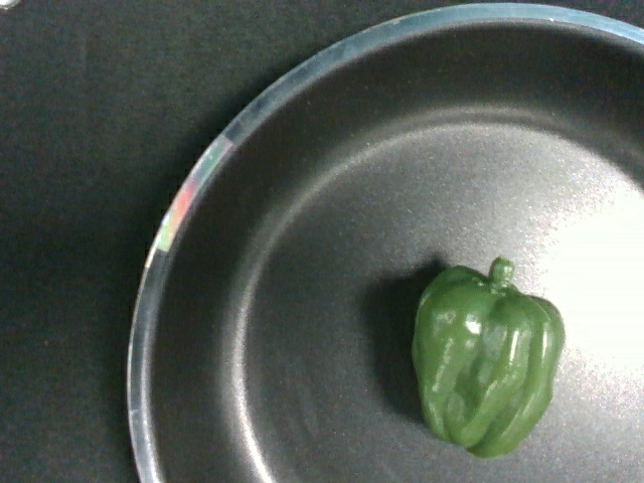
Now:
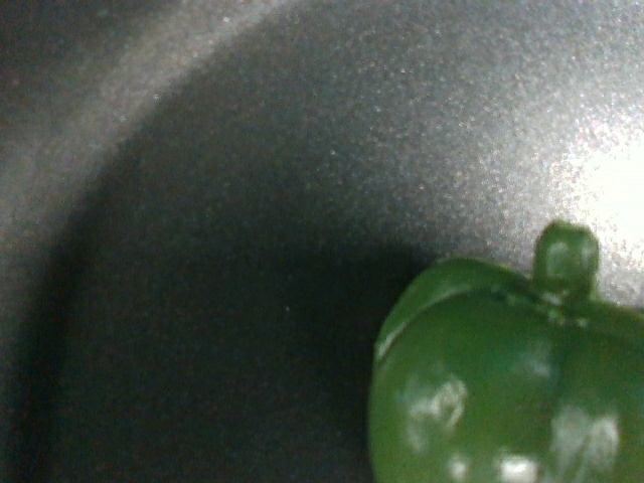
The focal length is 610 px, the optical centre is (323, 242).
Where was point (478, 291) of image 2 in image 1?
[466, 279]
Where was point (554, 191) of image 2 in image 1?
[508, 242]
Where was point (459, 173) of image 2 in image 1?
[465, 228]
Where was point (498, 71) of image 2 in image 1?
[489, 184]
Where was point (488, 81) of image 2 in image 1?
[484, 187]
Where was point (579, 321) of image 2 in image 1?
[502, 294]
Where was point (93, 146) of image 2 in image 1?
[300, 193]
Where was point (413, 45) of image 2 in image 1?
[452, 166]
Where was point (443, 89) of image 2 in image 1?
[463, 188]
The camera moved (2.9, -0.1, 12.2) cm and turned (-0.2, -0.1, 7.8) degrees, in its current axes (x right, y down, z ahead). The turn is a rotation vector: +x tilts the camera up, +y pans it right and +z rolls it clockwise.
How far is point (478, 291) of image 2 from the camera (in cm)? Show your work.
In image 1: (466, 279)
Lens distortion: small
With the camera's turn undone = (466, 279) rotated by (0.2, 0.1, -7.8) degrees = (471, 257)
Disparity in y = 257 - 291 = -34 px
Pixels from centre = 257 - 242 = 15 px
Depth = (focal length * move down - pixels from centre * move ahead) / disparity = (610 * (-0.1) - 15 * 12.2) / (-34) = (-61 - 183) / (-34) = -244 / (-34) = 7.2 cm
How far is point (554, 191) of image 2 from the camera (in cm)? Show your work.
In image 1: (508, 242)
Lens distortion: small
With the camera's turn undone = (508, 242) rotated by (0.2, 0.1, -7.8) degrees = (507, 215)
Disparity in x = 507 - 554 = -47 px
Pixels from centre = 507 - 323 = 184 px
Depth = (focal length * move right - pixels from centre * move ahead) / disparity = (610 * 2.9 - 184 * 12.2) / (-47) = (1769 - 2244.8) / (-47) = -475.8 / (-47) = 10.1 cm
